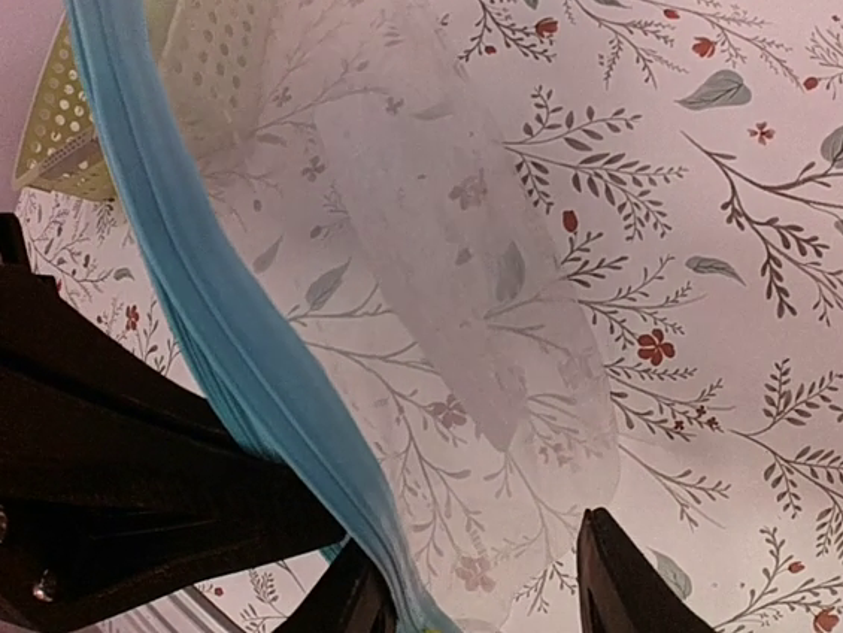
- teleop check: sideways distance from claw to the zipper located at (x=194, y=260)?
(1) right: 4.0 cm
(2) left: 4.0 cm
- 2
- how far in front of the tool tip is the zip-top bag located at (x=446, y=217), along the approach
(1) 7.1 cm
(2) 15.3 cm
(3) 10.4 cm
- 2
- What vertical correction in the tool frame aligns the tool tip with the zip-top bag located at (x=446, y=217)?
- up: 1.3 cm
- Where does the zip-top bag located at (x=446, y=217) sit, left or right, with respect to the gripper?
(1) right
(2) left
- 2
